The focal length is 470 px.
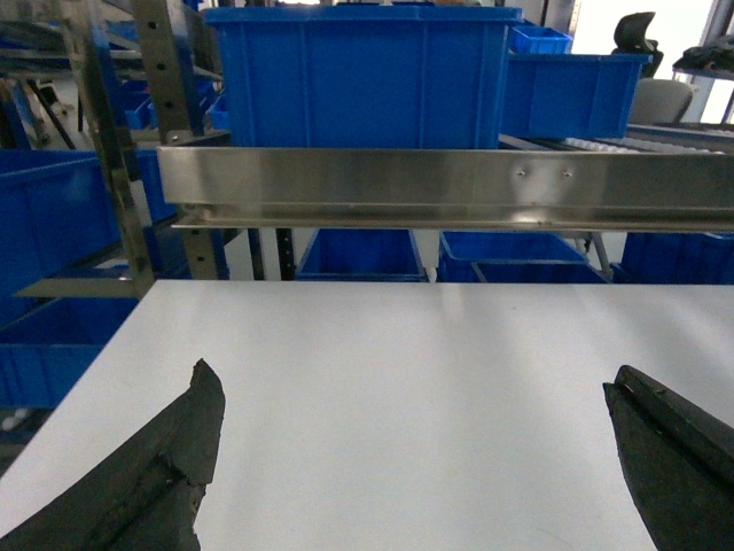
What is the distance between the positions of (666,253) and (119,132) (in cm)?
111.8

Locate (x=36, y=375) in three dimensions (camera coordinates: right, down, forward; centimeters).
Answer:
(-76.9, 20.3, 103.1)

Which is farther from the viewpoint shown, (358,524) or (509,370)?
(509,370)

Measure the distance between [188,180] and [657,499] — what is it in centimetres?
58.9

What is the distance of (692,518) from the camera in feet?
0.26

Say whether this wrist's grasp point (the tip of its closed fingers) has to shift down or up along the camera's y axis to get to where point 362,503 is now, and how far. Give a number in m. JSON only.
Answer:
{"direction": "down", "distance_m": 0.144}

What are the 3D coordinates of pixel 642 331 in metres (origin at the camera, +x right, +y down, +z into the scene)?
(0.320, 0.055, 0.556)

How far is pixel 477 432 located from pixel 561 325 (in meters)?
0.21

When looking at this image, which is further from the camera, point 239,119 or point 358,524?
point 239,119

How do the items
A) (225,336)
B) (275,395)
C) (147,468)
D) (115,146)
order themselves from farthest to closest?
(115,146)
(225,336)
(275,395)
(147,468)

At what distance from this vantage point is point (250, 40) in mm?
517

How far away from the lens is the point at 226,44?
519 mm

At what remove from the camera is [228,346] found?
521 mm

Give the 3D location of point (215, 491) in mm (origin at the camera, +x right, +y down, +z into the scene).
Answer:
(-127, 161, 358)

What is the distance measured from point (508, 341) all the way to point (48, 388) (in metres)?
1.05

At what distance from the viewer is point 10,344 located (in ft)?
3.29

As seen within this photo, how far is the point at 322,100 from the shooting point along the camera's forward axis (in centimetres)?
54.5

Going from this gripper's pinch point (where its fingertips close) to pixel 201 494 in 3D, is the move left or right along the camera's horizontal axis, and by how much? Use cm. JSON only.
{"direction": "left", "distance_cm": 4.3}

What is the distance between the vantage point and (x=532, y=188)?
57.5 centimetres

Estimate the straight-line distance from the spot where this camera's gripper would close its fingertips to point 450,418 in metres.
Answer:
0.35

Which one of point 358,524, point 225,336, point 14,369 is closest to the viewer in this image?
point 358,524

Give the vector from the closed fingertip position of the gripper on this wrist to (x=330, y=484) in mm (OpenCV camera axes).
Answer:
(-46, 135, 264)

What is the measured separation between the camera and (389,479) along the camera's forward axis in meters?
0.37

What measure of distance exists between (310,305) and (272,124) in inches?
8.95

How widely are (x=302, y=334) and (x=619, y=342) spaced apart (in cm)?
37.0

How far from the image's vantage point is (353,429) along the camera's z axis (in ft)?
1.36
